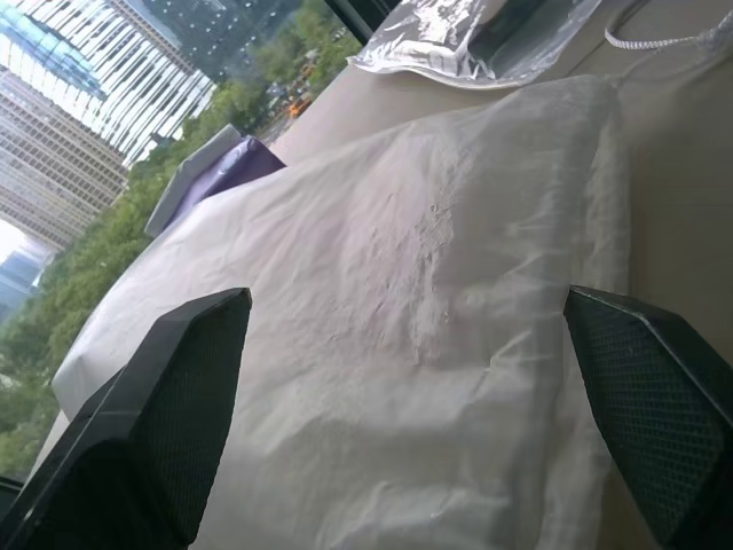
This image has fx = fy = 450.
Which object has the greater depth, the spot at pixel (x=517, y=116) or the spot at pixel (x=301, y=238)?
the spot at pixel (x=301, y=238)
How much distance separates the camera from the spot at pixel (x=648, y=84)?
about 7.6 inches
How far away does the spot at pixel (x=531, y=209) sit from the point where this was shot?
about 4.9 inches
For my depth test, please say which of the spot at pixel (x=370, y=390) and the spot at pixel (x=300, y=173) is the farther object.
the spot at pixel (x=300, y=173)
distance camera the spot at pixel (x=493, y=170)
about 5.5 inches
